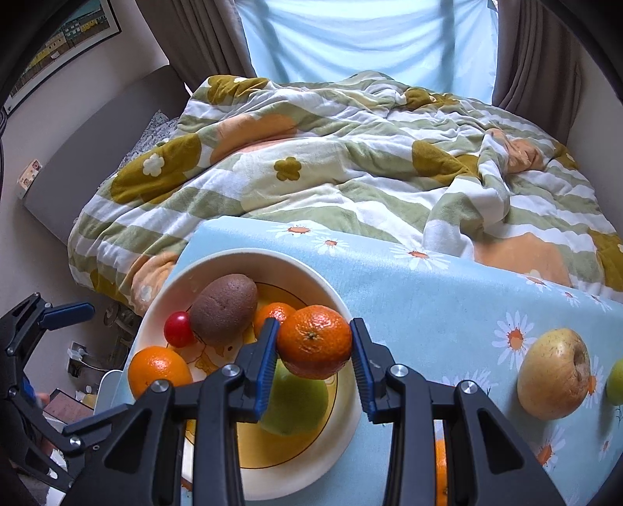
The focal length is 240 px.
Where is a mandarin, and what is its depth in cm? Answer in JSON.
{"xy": [313, 342], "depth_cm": 10.1}
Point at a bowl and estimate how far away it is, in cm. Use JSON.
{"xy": [249, 260], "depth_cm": 19.4}
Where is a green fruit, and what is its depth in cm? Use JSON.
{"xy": [300, 404], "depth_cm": 12.0}
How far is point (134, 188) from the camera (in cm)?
56.1
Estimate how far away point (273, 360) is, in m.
0.10
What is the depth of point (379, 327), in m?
0.18
